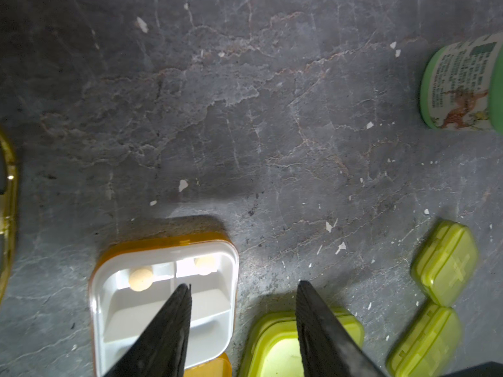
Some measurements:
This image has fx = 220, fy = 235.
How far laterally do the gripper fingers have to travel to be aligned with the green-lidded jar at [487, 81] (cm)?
right by 15.3 cm
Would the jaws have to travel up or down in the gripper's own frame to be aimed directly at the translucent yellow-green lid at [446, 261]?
down
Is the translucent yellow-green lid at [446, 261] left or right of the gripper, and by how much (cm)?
right by 18.9 cm
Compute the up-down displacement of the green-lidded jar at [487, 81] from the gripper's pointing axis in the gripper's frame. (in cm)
up by 7.6 cm
